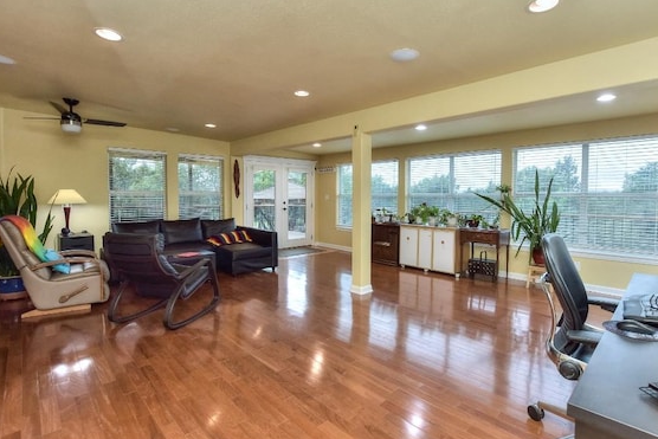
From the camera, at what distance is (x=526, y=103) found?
2.76 metres

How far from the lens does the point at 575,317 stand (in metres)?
1.56

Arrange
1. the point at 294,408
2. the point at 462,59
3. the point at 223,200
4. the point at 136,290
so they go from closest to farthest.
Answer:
the point at 294,408, the point at 462,59, the point at 136,290, the point at 223,200

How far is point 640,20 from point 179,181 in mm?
6314

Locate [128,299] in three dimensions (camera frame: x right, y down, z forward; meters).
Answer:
(-2.35, 0.94, 4.12)

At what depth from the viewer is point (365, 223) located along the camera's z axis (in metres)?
4.40

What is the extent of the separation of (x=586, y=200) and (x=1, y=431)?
606 cm

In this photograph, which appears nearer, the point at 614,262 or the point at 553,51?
the point at 553,51

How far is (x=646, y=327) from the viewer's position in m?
1.21

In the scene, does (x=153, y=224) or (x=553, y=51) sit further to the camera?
(x=153, y=224)

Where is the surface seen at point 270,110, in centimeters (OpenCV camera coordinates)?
(-74, -140, 434)

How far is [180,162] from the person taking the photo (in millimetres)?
6241

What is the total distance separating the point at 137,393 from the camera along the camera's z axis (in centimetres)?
221

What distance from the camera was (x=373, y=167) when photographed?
7261 millimetres

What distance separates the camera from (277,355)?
270 cm

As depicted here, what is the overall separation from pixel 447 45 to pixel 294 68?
127cm

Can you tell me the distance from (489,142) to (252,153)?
4165 mm

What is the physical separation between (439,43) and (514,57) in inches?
26.0

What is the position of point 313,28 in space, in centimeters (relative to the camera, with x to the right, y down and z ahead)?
(-10, -125, 219)

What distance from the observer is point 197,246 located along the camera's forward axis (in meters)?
5.35

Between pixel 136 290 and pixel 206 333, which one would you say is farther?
pixel 136 290

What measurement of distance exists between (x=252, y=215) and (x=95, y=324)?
4239mm

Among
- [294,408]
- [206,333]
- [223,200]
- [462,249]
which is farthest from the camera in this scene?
[223,200]
